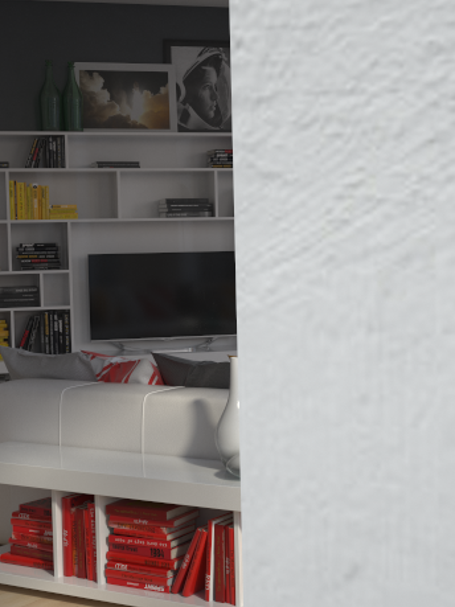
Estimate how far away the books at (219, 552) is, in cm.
407.4
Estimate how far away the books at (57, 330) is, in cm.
828.1
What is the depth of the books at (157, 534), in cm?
423.4
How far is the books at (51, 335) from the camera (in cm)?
827.2
